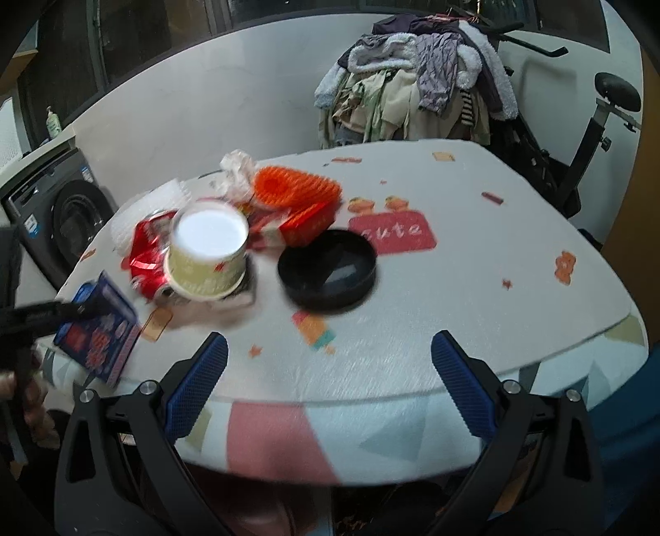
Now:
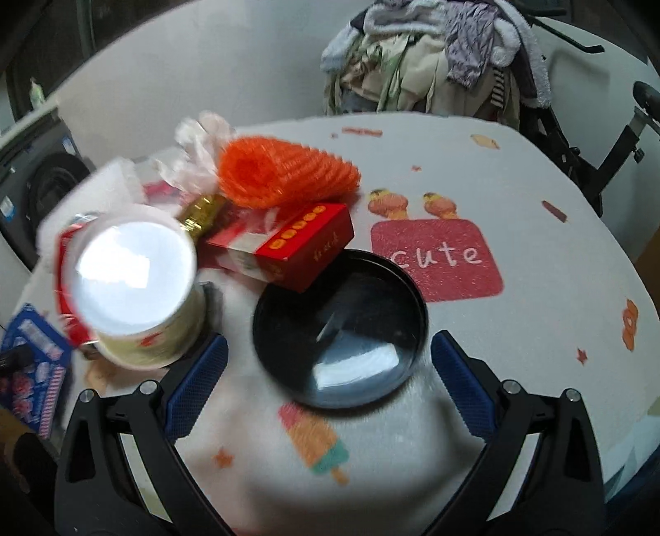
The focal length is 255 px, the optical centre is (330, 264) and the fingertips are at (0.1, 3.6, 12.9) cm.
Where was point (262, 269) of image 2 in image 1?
[282, 239]
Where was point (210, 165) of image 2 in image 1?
[245, 182]
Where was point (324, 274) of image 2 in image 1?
[318, 239]
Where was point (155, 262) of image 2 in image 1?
[224, 228]
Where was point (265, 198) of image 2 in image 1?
[283, 200]
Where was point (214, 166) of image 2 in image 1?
[248, 183]
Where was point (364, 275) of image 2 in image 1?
[342, 243]
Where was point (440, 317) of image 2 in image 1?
[390, 261]
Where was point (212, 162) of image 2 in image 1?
[246, 181]
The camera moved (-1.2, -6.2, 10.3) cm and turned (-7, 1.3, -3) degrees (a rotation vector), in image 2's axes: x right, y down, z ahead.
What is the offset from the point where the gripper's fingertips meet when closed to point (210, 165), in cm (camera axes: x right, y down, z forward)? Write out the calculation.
Match in image 1: (245, 182)
Lens distortion: too large to triangulate
Estimated depth ≈ 16.2 cm
Right of the camera ≈ -8.8 cm
Down from the camera ≈ -7.3 cm
From the fingertips = (right, down, depth) - fingertips = (-8.8, -7.3, 16.2) - (0.1, 3.6, 12.9) = (-8.9, -10.9, 3.3) cm
Would closing now pinch that exact spot? no
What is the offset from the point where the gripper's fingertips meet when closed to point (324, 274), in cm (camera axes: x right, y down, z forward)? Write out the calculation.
Match in image 1: (318, 239)
Lens distortion: small
With the camera's turn undone = (318, 239) rotated by (7, -1.3, 3) degrees = (314, 206)
Disparity in y = 206 - 274 = -68 px
Pixels from centre = 206 - 264 = -58 px
Depth = (focal length * move down - pixels from centre * move ahead) / disparity = (255 * (-6.2) - (-58) * 10.3) / (-68) = (-1581 - (-597.4)) / (-68) = -983.6 / (-68) = 14.5 cm
Right of the camera = (x - centre x) * depth / focal length = (324 - 330) * 14.5 / 255 = -0.3 cm
Down from the camera = (y - centre y) * depth / focal length = (274 - 264) * 14.5 / 255 = 0.6 cm
From the fingertips = (right, down, depth) - fingertips = (-0.3, 0.6, 14.5) - (0.1, 3.6, 12.9) = (-0.4, -3.0, 1.6) cm
Would closing now pinch that exact spot? no
